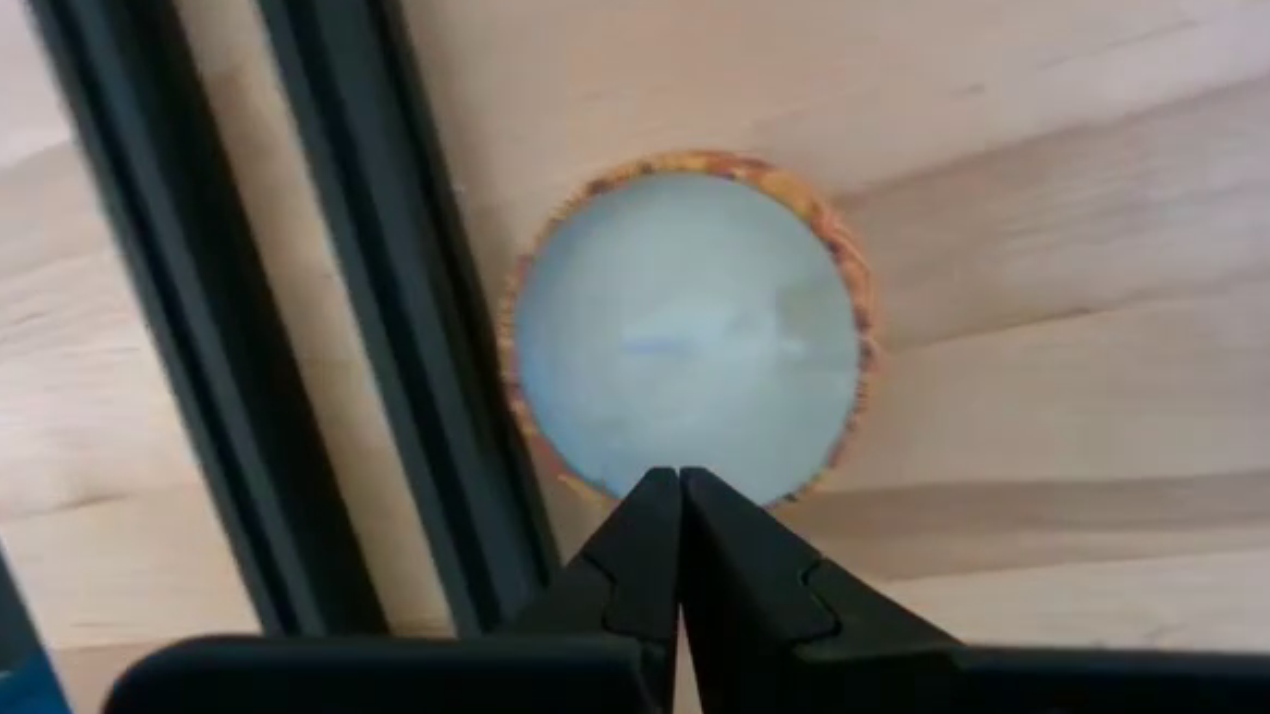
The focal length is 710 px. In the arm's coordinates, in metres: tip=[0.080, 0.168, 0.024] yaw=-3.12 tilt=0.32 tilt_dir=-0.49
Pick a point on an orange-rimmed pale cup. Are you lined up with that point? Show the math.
Orange-rimmed pale cup: at (656, 262)
Going straight down, the gripper lands at: (699, 450)
Gap right in the picture ≈ -0.009 m
Gap up in the picture ≈ 0.035 m
Picture right, in the arm's axes = (cos(yaw), sin(yaw)) = (cos(-3.12), sin(-3.12)) = (-1.000, -0.022)
Picture up, in the arm's axes = (-sin(yaw), cos(yaw)) = (0.022, -1.000)
Move = gap right · picture right + gap up · picture up = -0.009 · (-1.000, -0.022) + 0.035 · (0.022, -1.000) = (0.010, -0.035) m
New position = tip + move = (0.080, 0.168) + (0.010, -0.035) = (0.090, 0.133) m
Length of the move = √(0.010² + (-0.035)²) = 0.036 m
Lined up (within 0.02 m)? 0.036 ≥ 0.02, so no
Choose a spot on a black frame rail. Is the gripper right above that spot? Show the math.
Black frame rail: at (105, 18)
Going straight down, the gripper lands at: (699, 450)
Gap right in the picture ≈ -0.136 m
Gap up in the picture ≈ 0.090 m
Picture right, in the arm's axes = (cos(yaw), sin(yaw)) = (cos(-3.12), sin(-3.12)) = (-1.000, -0.022)
Picture up, in the arm's axes = (-sin(yaw), cos(yaw)) = (0.022, -1.000)
Move = gap right · picture right + gap up · picture up = -0.136 · (-1.000, -0.022) + 0.090 · (0.022, -1.000) = (0.138, -0.087) m
New position = tip + move = (0.080, 0.168) + (0.138, -0.087) = (0.218, 0.081) m
Length of the move = √(0.138² + (-0.087)²) = 0.163 m
Lined up (within 0.02 m)? 0.163 ≥ 0.02, so no
